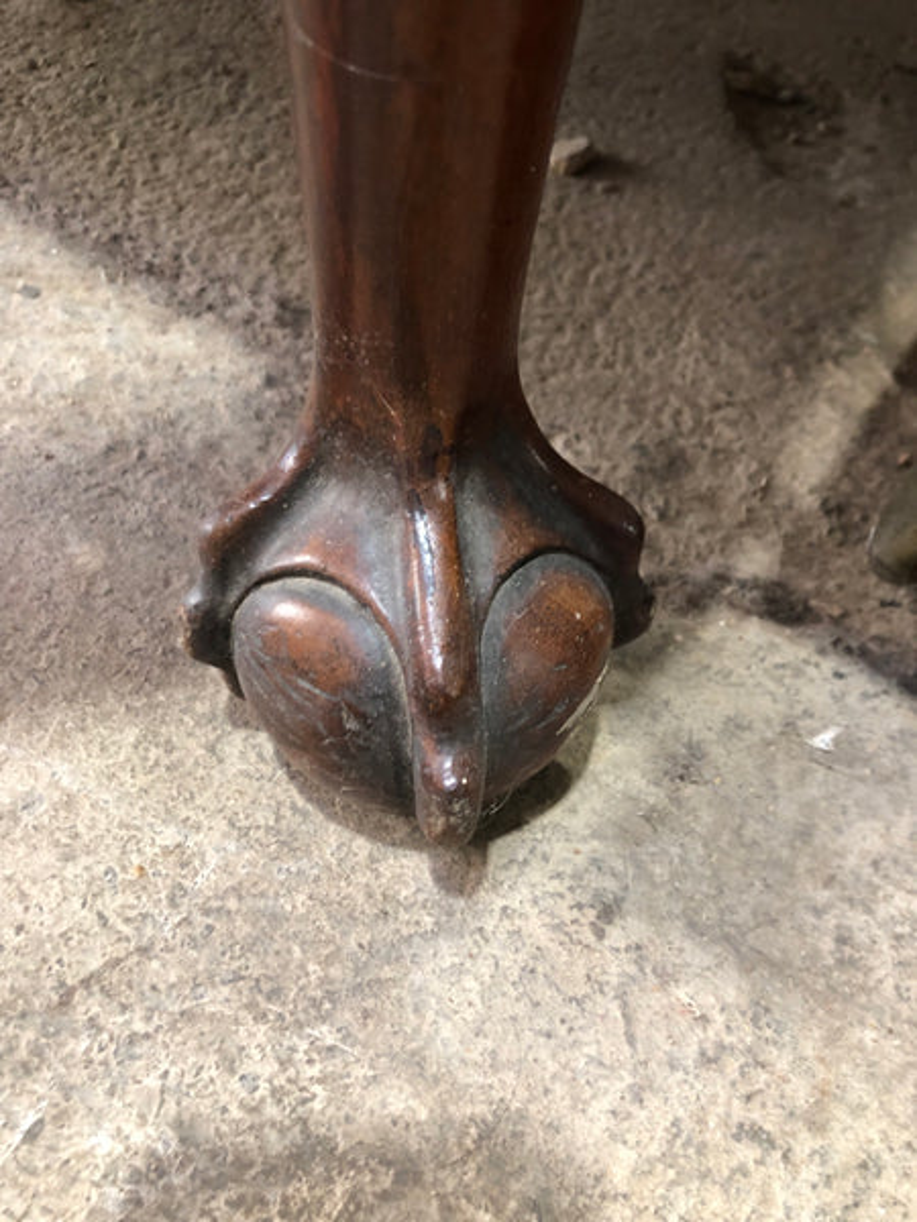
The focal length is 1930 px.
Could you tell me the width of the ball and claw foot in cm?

9.0

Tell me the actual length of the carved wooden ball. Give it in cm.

7.2

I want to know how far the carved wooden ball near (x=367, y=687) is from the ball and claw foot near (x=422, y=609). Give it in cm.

2.0

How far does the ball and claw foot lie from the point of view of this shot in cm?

37.3

